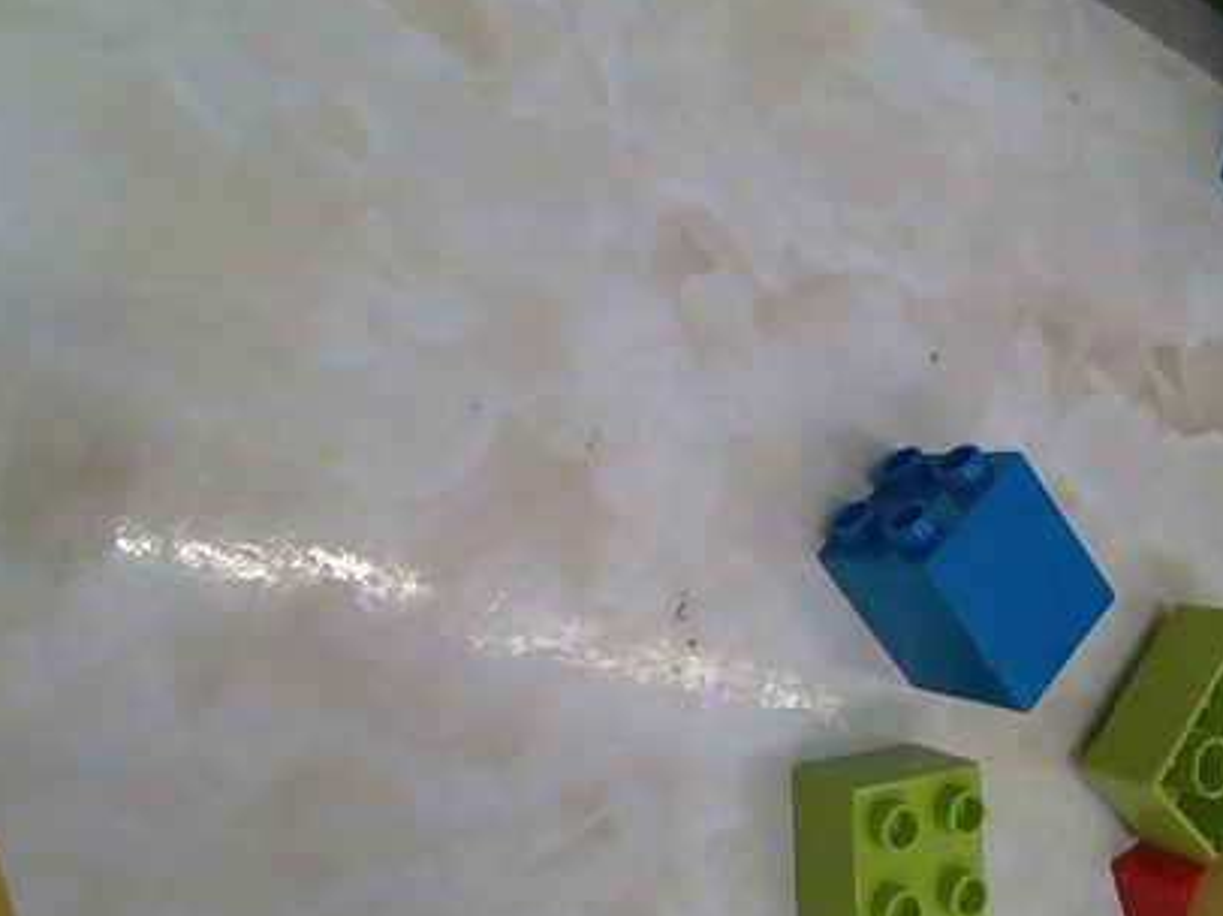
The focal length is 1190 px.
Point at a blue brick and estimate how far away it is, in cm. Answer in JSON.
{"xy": [959, 558], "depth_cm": 21.3}
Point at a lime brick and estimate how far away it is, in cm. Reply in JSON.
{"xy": [893, 890], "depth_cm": 22.0}
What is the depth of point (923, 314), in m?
0.250
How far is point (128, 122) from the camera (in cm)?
18.2
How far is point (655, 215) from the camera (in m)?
0.222
